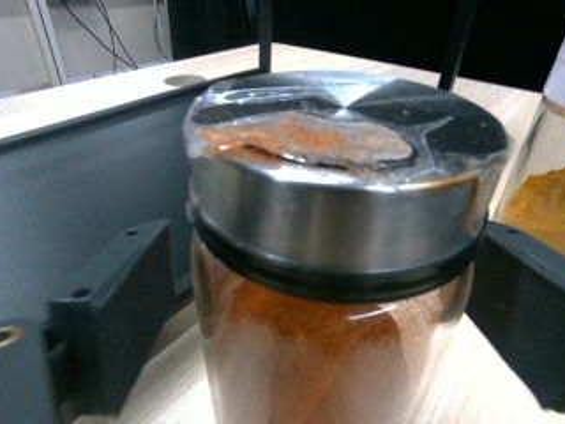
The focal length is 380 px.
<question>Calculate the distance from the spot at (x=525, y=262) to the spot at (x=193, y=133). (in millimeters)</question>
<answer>~70 millimetres</answer>
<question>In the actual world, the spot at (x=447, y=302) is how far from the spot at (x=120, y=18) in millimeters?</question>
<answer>~1787 millimetres</answer>
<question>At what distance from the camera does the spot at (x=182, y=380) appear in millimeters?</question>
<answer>~157 millimetres</answer>
